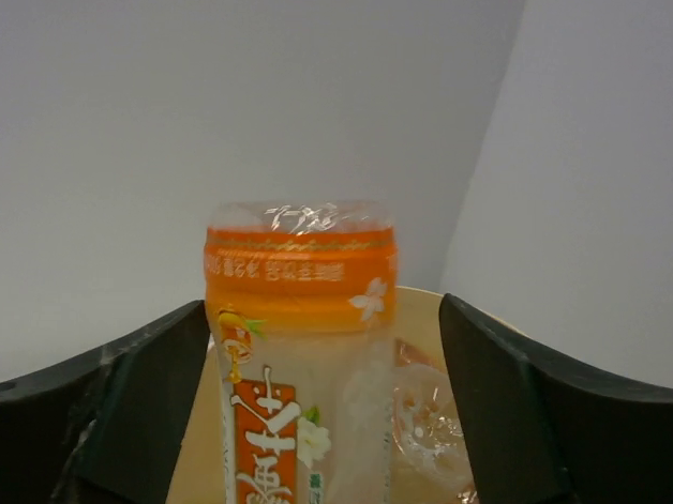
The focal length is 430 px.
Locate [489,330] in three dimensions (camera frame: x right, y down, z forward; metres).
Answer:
(0.040, 0.020, 0.109)

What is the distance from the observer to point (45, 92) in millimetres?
327

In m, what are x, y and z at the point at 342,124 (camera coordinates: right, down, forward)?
(0.006, -0.129, 0.431)

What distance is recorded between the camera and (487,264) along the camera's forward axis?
57.3cm

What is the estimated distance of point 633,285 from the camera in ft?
1.26

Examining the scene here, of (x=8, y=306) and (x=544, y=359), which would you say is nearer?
(x=544, y=359)

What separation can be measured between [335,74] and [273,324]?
0.34 meters

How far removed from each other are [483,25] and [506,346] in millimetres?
421

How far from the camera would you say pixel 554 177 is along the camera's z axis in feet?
1.48

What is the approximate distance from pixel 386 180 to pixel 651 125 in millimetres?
251

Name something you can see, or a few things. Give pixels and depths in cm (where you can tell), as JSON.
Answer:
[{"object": "clear bottle", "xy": [428, 417]}, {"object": "orange-labelled plastic bottle", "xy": [302, 359], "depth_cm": 11.8}]

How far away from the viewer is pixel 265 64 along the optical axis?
0.37 m

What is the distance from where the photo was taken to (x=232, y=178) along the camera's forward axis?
423mm

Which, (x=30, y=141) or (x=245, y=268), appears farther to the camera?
(x=30, y=141)

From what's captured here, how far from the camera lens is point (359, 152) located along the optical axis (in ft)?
1.50

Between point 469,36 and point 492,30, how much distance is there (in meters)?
0.03

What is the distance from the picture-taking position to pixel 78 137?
1.160ft
